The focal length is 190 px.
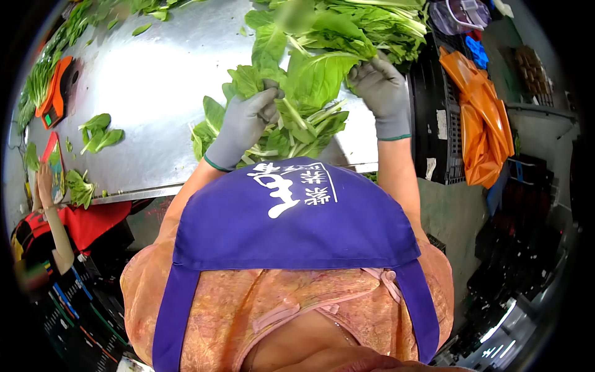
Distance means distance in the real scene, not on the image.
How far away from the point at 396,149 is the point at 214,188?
296mm

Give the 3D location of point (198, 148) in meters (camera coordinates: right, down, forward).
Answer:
(-0.241, -0.090, 0.428)

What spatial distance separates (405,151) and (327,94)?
0.625 feet

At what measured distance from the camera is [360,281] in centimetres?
14.0

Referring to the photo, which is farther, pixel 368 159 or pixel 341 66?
pixel 368 159

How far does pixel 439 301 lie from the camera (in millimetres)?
126

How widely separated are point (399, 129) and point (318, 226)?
236mm

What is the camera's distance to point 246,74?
9.70 inches

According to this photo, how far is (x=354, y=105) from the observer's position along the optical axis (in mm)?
461

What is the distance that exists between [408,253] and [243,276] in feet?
0.519

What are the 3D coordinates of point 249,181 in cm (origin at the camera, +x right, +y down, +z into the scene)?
(-5.7, -0.4, 23.6)

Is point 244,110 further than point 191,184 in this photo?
No

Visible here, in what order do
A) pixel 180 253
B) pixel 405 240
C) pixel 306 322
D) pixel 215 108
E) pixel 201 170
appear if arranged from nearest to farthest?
pixel 306 322 < pixel 180 253 < pixel 405 240 < pixel 201 170 < pixel 215 108

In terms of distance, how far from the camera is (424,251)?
0.186m

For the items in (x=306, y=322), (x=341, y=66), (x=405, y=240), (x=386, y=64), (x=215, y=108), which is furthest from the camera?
(x=215, y=108)

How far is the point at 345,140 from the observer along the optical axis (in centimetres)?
47.4

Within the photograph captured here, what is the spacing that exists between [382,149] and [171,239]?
1.148 ft

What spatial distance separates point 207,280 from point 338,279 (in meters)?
0.115

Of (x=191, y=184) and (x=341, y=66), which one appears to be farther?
(x=191, y=184)

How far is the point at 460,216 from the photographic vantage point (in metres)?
1.934

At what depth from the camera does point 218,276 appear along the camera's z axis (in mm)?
149

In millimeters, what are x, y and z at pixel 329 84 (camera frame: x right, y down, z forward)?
(42, -123, 209)

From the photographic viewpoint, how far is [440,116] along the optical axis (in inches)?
14.11
